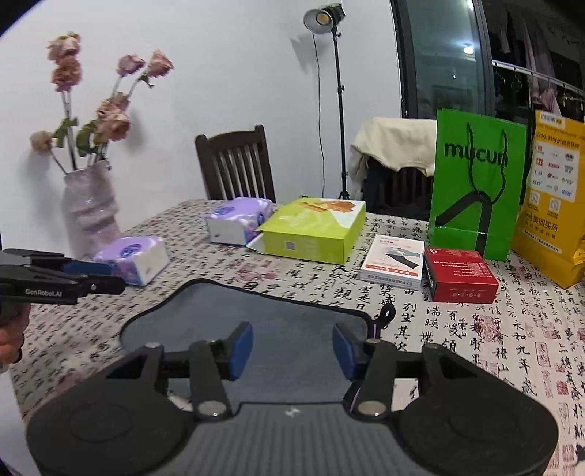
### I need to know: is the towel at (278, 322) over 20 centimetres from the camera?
yes

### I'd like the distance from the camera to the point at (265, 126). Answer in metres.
1.267 metres

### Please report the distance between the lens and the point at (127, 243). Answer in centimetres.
46.9 centimetres

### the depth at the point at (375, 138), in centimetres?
116.0 centimetres

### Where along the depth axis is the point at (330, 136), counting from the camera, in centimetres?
161.5 centimetres

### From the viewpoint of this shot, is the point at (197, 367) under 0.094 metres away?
yes

